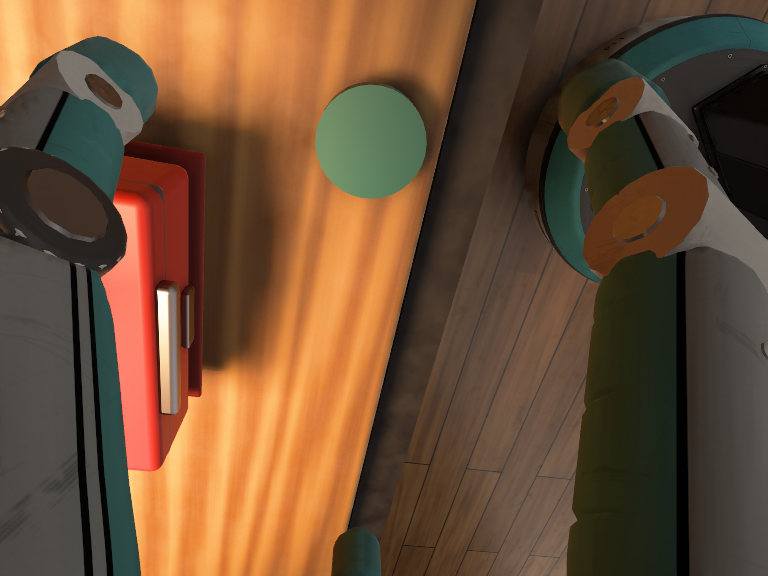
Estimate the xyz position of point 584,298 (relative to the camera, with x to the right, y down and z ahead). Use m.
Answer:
(0.606, 0.032, 1.427)

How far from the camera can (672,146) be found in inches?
2.74

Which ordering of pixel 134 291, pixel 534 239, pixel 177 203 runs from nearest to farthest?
pixel 134 291 < pixel 177 203 < pixel 534 239

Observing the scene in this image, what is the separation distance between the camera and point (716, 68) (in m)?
0.891

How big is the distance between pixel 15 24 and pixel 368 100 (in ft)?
0.983

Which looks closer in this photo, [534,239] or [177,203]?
[177,203]

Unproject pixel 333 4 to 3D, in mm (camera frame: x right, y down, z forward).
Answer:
(-42, -238, 396)

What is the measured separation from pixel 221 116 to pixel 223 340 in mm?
251

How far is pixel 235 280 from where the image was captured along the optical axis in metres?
0.514

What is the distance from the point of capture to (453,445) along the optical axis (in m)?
1.700

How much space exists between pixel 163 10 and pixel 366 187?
22.2cm

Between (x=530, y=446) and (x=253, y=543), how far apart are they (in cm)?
124.5

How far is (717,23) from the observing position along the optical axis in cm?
90.0

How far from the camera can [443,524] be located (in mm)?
1911

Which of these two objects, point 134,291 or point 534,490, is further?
point 534,490

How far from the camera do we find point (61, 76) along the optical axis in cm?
7.4

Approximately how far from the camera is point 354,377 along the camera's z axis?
58.5 cm

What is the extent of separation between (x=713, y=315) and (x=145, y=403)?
0.426m

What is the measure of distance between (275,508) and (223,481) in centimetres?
9.0

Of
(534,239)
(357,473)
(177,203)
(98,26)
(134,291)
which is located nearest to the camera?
(134,291)

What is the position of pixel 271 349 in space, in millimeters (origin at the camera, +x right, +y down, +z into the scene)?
(-133, 73, 560)

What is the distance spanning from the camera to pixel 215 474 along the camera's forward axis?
656 mm

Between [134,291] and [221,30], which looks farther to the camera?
[221,30]
